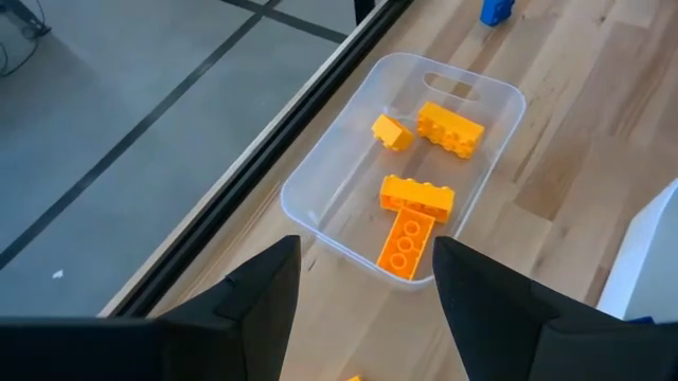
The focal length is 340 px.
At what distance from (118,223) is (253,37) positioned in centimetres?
116.0

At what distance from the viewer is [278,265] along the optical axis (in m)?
0.08

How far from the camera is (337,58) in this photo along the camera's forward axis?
1.438 feet

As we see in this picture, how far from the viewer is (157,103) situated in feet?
5.71

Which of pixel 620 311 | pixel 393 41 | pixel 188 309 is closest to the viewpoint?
pixel 188 309

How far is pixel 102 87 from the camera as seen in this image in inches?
73.19

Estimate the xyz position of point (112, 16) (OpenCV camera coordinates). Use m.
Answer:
(-1.446, -1.123, 2.145)

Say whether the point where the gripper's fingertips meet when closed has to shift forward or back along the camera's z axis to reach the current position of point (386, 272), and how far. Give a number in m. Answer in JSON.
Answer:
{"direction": "forward", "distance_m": 0.194}

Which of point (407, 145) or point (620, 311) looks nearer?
point (620, 311)

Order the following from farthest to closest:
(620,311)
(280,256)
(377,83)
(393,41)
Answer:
(393,41)
(377,83)
(620,311)
(280,256)

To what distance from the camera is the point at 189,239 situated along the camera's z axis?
0.35m

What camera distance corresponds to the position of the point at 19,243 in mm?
1467

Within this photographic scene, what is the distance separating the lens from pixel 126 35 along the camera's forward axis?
6.700 feet

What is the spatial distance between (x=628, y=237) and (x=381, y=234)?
0.21 m

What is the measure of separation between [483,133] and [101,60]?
2.33 metres

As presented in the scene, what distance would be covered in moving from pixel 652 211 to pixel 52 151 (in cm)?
221.7

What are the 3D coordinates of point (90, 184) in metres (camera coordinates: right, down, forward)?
(-1.151, -0.042, 1.559)

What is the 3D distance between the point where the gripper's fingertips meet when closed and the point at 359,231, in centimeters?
22.9

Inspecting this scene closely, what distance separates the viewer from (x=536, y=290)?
7.2 cm

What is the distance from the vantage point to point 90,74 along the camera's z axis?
1.93 metres

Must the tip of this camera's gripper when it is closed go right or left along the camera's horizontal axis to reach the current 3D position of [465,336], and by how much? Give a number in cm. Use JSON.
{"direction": "right", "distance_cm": 2.2}

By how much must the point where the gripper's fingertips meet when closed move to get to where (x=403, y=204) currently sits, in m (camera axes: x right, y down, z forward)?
(0.047, -0.009, 0.209)

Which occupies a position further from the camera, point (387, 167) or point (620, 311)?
point (387, 167)

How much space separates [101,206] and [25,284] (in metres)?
0.40

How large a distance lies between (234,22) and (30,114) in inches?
47.72

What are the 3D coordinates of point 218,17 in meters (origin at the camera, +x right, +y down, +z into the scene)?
(-0.717, -1.032, 1.990)

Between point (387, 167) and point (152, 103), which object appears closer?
point (387, 167)
